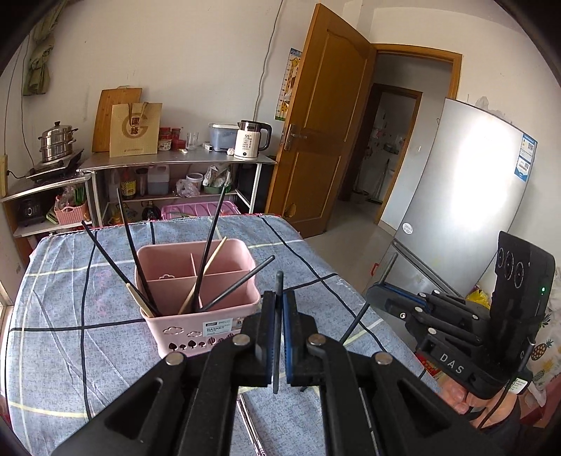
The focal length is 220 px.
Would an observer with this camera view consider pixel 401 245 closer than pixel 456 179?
No

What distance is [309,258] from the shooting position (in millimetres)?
534

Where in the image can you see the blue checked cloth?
[62,315]

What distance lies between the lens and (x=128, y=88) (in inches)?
34.14

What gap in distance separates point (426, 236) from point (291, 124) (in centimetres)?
101.2

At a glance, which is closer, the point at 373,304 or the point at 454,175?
the point at 373,304

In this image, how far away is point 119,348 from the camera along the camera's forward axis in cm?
23.1

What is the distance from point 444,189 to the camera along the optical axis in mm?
693

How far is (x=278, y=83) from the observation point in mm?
1404

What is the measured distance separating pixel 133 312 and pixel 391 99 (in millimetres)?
3678

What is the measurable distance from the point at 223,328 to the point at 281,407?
13.8 cm

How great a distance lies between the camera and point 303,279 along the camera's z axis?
0.47 meters

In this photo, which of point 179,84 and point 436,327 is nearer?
point 436,327

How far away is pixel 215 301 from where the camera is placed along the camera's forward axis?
21.1cm

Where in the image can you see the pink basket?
(223, 285)

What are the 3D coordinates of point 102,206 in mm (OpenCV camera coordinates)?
(-1034, -206, 952)

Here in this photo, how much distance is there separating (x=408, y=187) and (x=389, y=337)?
8.634 feet

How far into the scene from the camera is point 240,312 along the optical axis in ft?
0.82

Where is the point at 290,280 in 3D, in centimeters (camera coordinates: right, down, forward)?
(2.7, 8.4, 45.3)
